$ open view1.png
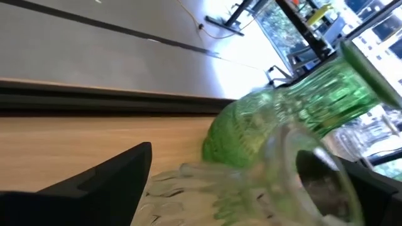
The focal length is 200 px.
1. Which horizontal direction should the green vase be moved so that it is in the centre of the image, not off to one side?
left
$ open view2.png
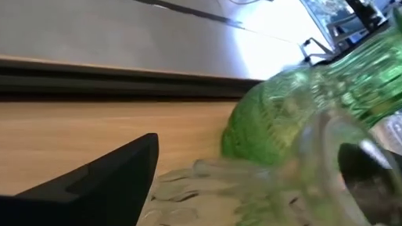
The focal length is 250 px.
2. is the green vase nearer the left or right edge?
right
